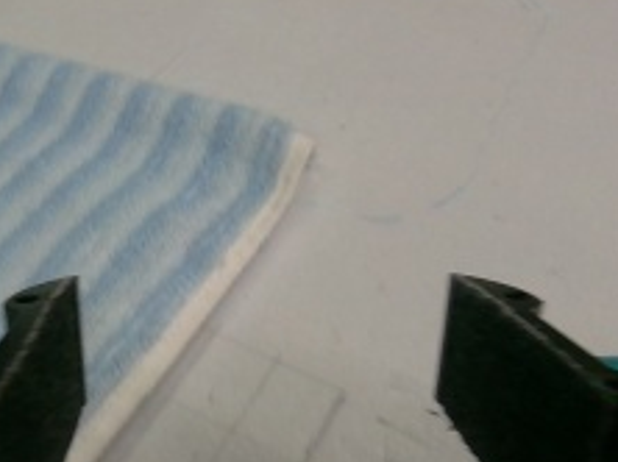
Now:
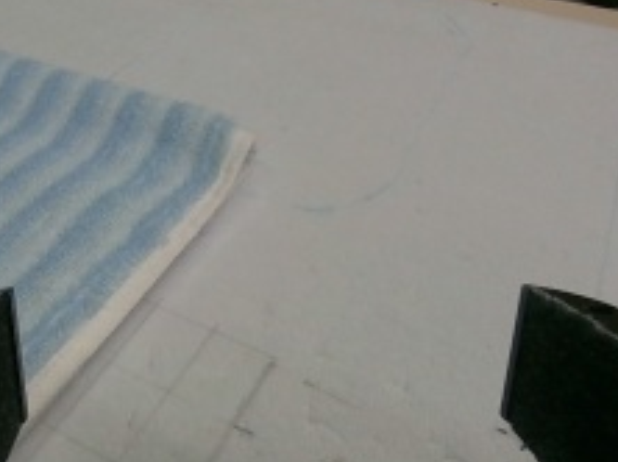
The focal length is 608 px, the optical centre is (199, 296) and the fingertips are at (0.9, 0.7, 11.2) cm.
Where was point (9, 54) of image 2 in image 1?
[51, 57]
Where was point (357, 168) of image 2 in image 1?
[426, 171]
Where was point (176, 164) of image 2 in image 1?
[230, 174]
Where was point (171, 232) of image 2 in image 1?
[228, 251]
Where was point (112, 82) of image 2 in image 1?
[158, 83]
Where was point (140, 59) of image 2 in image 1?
[186, 54]
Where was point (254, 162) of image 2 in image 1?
[314, 168]
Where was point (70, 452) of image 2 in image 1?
out of view
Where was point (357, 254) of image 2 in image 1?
[430, 270]
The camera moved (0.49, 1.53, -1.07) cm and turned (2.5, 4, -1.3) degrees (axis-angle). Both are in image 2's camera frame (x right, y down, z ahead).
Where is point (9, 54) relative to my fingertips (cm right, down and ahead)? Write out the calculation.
In image 1: (51, 57)
Lens distortion: small
Without the rotation = (51, 57) rotated by (-2.5, -4, 1.3) degrees = (13, 79)
Shift in y = 79 − 54 = 25 px
Pixels from centre = 79 − 296 = -217 px
Depth = (focal length × move down − pixels from centre × move ahead) / shift = (608 × 1.53 − (-217) × (-1.07)) / 25 = (930.24 − 232.19) / 25 = 698.05 / 25 = 27.9 cm
Right of the camera = (x − centre x) × depth / focal length = (9 − 199) × 27.9 / 608 = -8.7 cm
Down from the camera = (y − centre y) × depth / focal length = (54 − 296) × 27.9 / 608 = -11.1 cm
Offset = (right, down, depth) − fingertips = (-8.7, -11.1, 27.9) − (0.9, 0.7, 11.2) = (-9.6, -11.8, 16.7) cm
Would closing now pinch that exact spot? no
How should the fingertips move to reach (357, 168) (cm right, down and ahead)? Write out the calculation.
In image 1: (426, 171)
Lens distortion: small
Without the rotation = (426, 171) rotated by (-2.5, -4, 1.3) degrees = (380, 206)
Shift in y = 206 − 168 = 38 px
Pixels from centre = 206 − 296 = -90 px
Depth = (focal length × move down − pixels from centre × move ahead) / shift = (608 × 1.53 − (-90) × (-1.07)) / 38 = (930.24 − 96.3) / 38 = 833.94 / 38 = 21.9 cm
Right of the camera = (x − centre x) × depth / focal length = (357 − 199) × 21.9 / 608 = 5.7 cm
Down from the camera = (y − centre y) × depth / focal length = (168 − 296) × 21.9 / 608 = -4.6 cm
Offset = (right, down, depth) − fingertips = (5.7, -4.6, 21.9) − (0.9, 0.7, 11.2) = (4.8, -5.3, 10.7) cm
Would closing now pinch that exact spot? no
